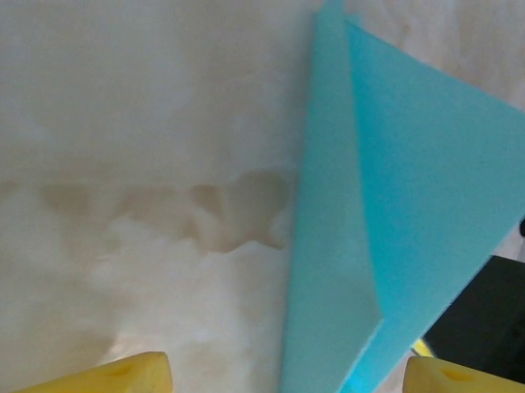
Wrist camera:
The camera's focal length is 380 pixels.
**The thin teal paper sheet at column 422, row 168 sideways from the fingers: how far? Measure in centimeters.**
Right: 4.0 cm

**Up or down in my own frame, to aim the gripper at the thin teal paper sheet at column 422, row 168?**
Up

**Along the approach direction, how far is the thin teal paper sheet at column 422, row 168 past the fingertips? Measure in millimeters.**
41 mm

